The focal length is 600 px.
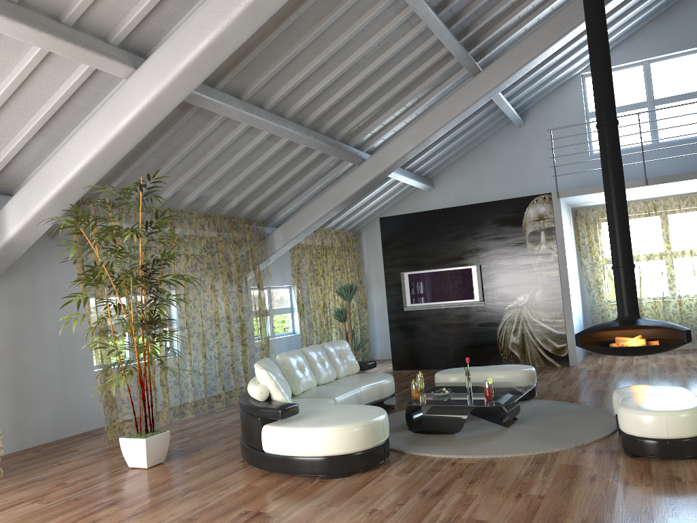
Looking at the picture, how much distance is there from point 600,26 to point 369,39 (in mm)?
2639

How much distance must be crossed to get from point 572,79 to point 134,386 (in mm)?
9060

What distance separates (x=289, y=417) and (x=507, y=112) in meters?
7.03

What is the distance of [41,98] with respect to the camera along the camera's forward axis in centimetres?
496

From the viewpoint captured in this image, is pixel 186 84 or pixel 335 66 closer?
pixel 186 84

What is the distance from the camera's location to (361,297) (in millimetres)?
25182

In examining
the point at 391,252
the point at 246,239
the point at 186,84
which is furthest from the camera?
the point at 246,239

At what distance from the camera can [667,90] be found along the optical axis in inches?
395

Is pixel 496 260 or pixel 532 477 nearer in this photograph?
pixel 532 477

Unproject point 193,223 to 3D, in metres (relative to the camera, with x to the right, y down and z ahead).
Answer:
(-3.02, -0.74, 11.76)

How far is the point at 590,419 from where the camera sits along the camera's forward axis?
5441 mm

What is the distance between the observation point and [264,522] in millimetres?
3599

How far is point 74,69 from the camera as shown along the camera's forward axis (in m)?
4.85

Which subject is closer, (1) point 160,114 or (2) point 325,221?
(1) point 160,114

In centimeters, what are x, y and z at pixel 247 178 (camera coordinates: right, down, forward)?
(-134, -111, 801)

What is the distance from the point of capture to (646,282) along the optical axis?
14363 mm

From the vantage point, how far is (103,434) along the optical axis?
6733mm

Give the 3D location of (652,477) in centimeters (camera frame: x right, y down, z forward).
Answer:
(192, 136, 382)

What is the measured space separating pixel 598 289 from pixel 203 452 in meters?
16.0

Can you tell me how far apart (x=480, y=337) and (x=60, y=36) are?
23.9ft

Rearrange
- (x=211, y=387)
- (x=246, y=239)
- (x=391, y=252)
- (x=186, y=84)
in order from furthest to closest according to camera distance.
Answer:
(x=246, y=239) → (x=211, y=387) → (x=391, y=252) → (x=186, y=84)

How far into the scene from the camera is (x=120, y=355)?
10177 millimetres

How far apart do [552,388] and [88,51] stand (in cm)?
602
